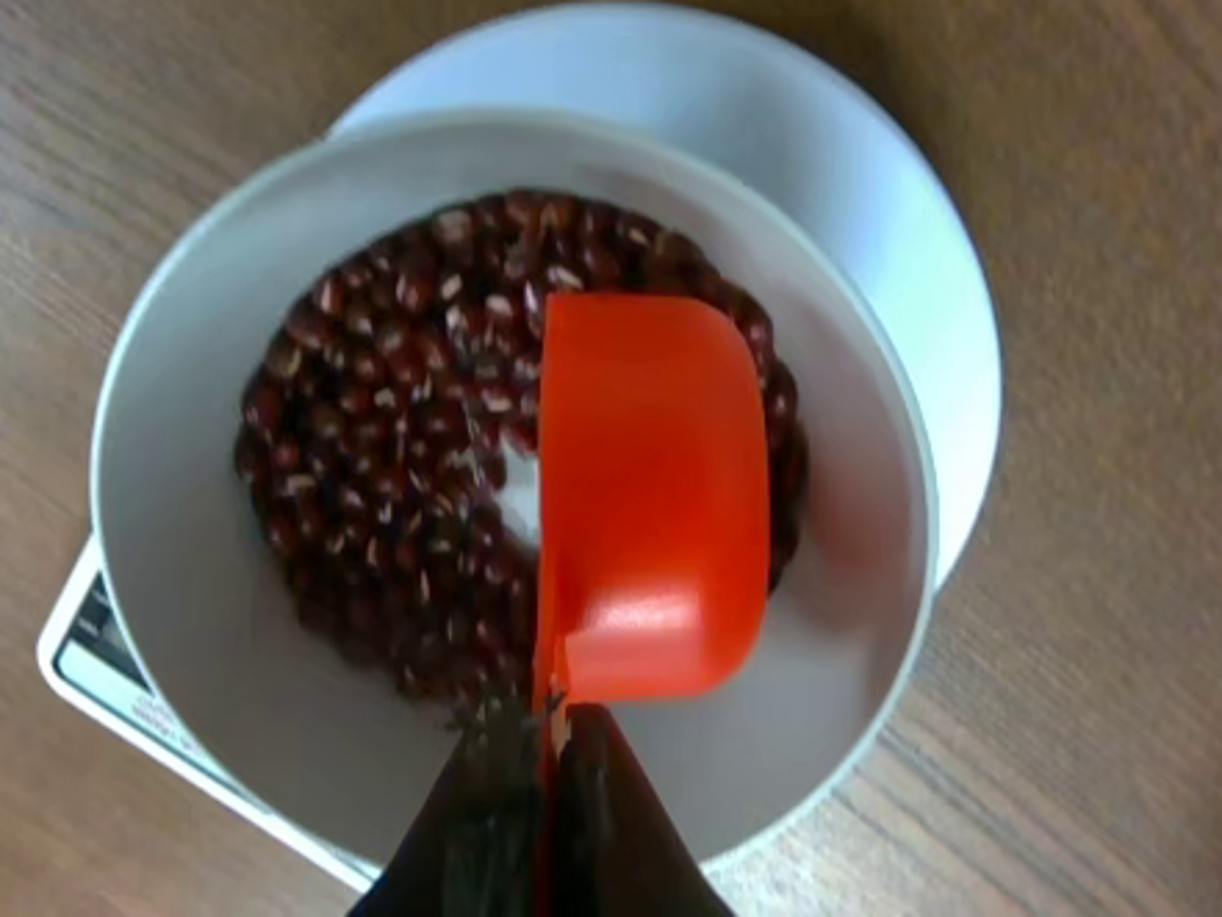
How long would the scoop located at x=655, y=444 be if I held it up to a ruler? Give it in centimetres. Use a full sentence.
The real-world length of the scoop located at x=655, y=444 comes to approximately 5 cm.

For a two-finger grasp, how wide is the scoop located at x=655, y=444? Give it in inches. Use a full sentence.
The real width of the scoop located at x=655, y=444 is roughly 1 in.

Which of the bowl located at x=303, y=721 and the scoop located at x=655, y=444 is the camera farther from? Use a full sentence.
As for the bowl located at x=303, y=721 and the scoop located at x=655, y=444, the farther away is the bowl.

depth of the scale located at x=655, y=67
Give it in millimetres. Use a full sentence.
The z-distance from the camera to the scale located at x=655, y=67 is 149 mm.

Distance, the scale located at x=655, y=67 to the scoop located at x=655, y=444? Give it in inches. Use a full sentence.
distance from the scale located at x=655, y=67 to the scoop located at x=655, y=444 is roughly 3 in

